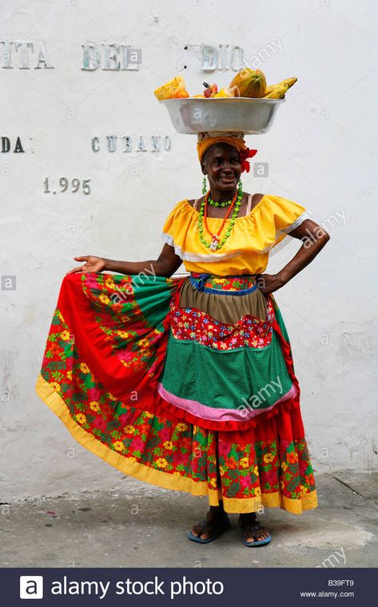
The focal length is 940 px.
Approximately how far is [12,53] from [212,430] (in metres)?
2.27

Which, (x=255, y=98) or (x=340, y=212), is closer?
(x=255, y=98)

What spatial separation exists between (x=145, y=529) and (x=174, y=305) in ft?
3.91

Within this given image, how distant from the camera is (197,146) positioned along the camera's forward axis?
4.57 meters

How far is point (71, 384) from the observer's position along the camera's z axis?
15.4 feet

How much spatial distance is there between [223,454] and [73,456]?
1176 millimetres

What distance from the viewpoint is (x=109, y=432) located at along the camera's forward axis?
4.80 metres

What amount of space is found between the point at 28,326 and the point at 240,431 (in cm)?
141

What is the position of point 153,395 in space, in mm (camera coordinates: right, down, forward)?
(-182, 468, 4789)

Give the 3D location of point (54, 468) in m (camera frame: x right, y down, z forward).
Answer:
(-0.76, 0.94, 5.35)

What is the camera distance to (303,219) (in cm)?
451

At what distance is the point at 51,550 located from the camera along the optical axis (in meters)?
4.62

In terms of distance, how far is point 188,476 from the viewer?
15.6 ft

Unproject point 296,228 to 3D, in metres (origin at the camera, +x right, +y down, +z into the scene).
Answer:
(0.52, -0.36, 4.52)

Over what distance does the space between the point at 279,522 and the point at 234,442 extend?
0.70m

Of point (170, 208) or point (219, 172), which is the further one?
point (170, 208)

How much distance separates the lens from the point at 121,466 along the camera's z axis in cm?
479

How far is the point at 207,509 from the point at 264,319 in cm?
129

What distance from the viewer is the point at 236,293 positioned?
450cm

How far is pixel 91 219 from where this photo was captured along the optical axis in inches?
206

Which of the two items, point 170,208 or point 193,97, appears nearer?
point 193,97
